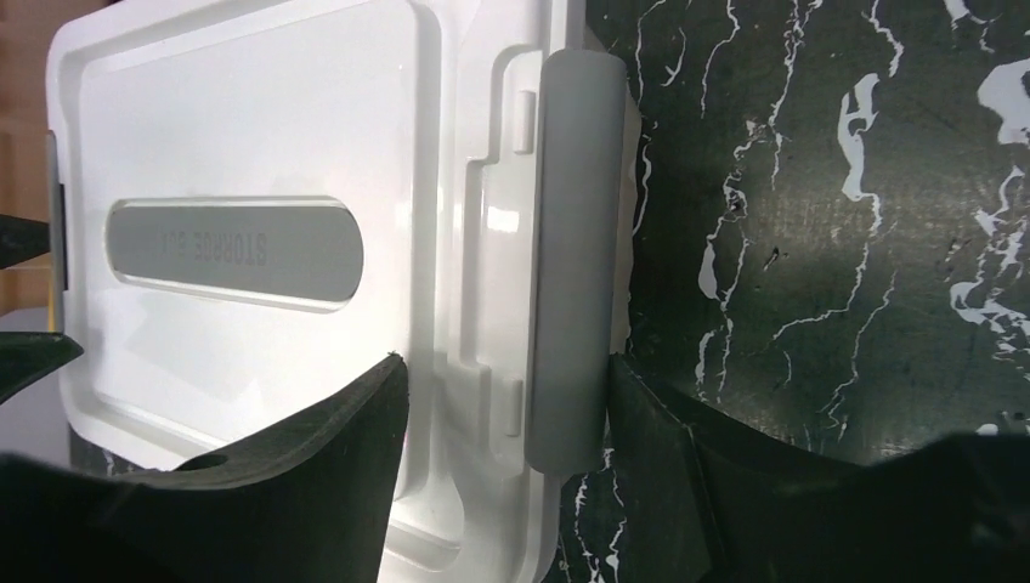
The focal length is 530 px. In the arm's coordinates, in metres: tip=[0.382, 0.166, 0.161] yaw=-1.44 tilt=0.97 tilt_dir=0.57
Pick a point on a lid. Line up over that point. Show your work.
Lid: pixel (298, 146)
Where the gripper would land: (488, 359)
Offset right in the image ≈ -0.079 m
Offset up in the image ≈ 0.070 m
Image right, in the arm's axes = (cos(yaw), sin(yaw)) = (cos(-1.44), sin(-1.44)) = (0.130, -0.991)
Image up, in the arm's axes = (-sin(yaw), cos(yaw)) = (0.991, 0.130)
Move = offset right × image right + offset up × image up = -0.079 × (0.130, -0.991) + 0.070 × (0.991, 0.130) = (0.059, 0.087) m
New position = tip + move = (0.382, 0.166) + (0.059, 0.087) = (0.441, 0.253) m
Distance to move = √(0.059² + 0.087²) = 0.105 m
Lined up before moving (within 0.02 m)? 0.105 ≥ 0.02, so no
